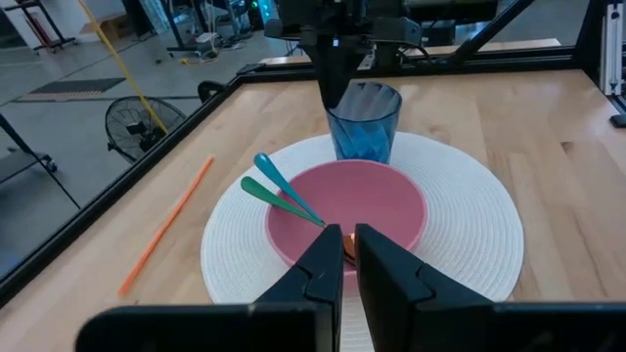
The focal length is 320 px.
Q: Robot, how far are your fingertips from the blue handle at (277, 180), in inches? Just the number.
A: 9.0
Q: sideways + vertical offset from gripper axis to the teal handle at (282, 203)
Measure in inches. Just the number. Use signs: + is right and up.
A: -1.7, -2.9
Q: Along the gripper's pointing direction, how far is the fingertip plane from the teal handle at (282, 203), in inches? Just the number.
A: 7.5
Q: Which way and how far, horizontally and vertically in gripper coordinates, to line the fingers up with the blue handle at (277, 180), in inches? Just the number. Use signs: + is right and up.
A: -2.0, -2.3
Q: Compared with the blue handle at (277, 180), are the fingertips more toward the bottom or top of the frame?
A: bottom
